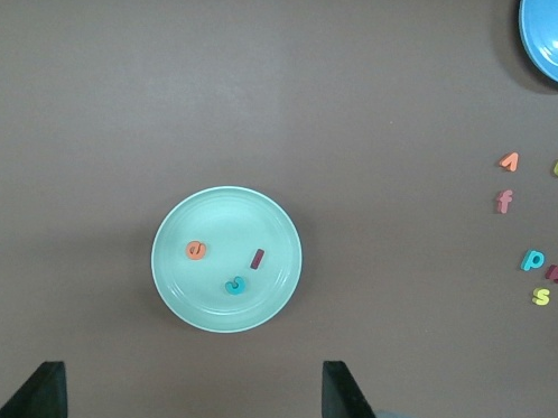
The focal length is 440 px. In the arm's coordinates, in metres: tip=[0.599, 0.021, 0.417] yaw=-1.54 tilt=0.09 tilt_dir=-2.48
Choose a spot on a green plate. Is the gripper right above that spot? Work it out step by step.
Green plate: pixel (220, 214)
Where the gripper would land: (198, 203)
Gap right in the picture ≈ 0.030 m
Gap up in the picture ≈ -0.016 m
Picture right, in the arm's axes = (cos(yaw), sin(yaw)) = (cos(-1.54), sin(-1.54)) = (0.031, -1.000)
Picture up, in the arm's axes = (-sin(yaw), cos(yaw)) = (1.000, 0.031)
Move = gap right × picture right + gap up × picture up = 0.030 × (0.031, -1.000) + (-0.016) × (1.000, 0.031) = (-0.015, -0.030) m
New position = tip + move = (0.599, 0.021) + (-0.015, -0.030) = (0.584, -0.009) m
Length of the move = √((-0.015)² + (-0.030)²) = 0.034 m
Lined up (within 0.02 m)? 0.034 ≥ 0.02, so no
